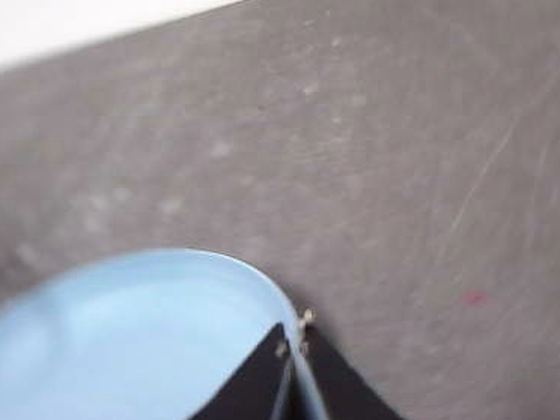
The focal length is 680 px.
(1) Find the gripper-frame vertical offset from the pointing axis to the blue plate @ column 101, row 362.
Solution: down: 11.6 centimetres
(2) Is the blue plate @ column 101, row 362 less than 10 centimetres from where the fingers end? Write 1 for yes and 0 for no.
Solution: 0
